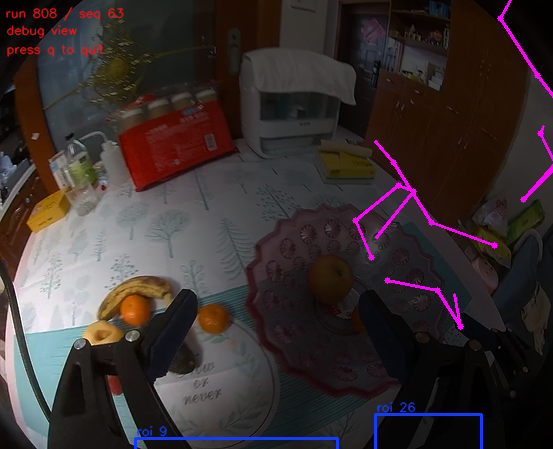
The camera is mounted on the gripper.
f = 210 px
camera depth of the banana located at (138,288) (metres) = 0.252
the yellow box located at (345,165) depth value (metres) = 0.454
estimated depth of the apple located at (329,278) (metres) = 0.249
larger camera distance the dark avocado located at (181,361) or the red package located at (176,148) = red package
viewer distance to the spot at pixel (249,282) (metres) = 0.233
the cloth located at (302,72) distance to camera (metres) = 0.383
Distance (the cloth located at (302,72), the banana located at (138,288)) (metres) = 0.536
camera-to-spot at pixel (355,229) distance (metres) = 0.327
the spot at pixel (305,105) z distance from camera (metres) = 0.470
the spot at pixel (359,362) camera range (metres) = 0.203
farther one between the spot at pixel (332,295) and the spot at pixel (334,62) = spot at pixel (334,62)
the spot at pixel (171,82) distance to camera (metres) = 0.458
